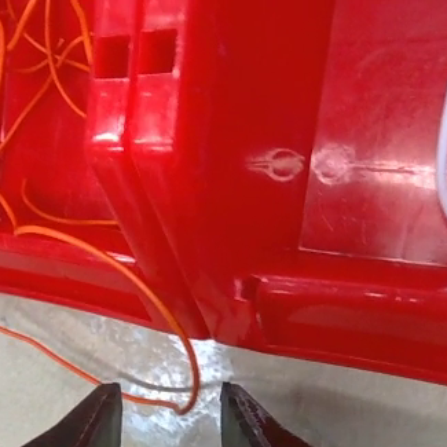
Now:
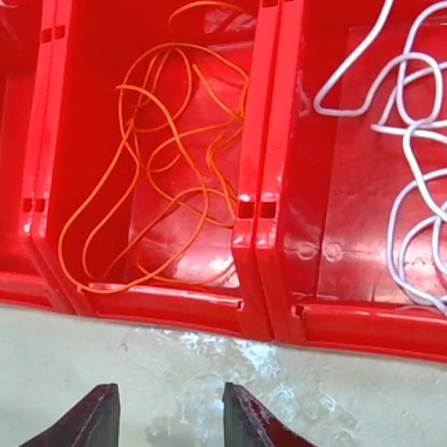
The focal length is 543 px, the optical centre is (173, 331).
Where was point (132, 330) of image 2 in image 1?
[14, 298]
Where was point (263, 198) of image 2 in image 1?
[149, 26]
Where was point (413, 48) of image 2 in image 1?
out of view
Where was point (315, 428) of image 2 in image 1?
out of view
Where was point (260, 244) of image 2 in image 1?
[147, 139]
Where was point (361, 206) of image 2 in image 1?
[388, 74]
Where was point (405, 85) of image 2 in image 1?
out of view
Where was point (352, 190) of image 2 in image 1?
[374, 41]
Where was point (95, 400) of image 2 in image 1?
on the gripper
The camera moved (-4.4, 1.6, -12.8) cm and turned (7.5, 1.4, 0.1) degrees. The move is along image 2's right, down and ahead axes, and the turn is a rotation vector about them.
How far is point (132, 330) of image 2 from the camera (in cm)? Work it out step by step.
In image 1: (14, 298)
Lens distortion: small
Corrected for the turn = (14, 298) rotated by (-7.5, -1.4, -0.1) degrees = (-1, 369)
Shift in x = -1 − 132 = -133 px
Pixels from centre = -1 − 173 = -174 px
Depth = (focal length × move right − pixels from centre × move ahead) ÷ shift = (543 × (-4.4) − (-174) × (-12.8)) ÷ (-133) = (-2389.2 − 2227.2) ÷ (-133) = -4616.4 ÷ (-133) = 34.7 cm
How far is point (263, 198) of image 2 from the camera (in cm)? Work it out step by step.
In image 1: (149, 26)
Lens distortion: small
Corrected for the turn = (149, 26) rotated by (-7.5, -1.4, -0.1) degrees = (137, 113)
Shift in x = 137 − 263 = -126 px
Pixels from centre = 137 − 173 = -36 px
Depth = (focal length × move right − pixels from centre × move ahead) ÷ shift = (543 × (-4.4) − (-36) × (-12.8)) ÷ (-126) = (-2389.2 − 460.8) ÷ (-126) = -2850 ÷ (-126) = 22.6 cm
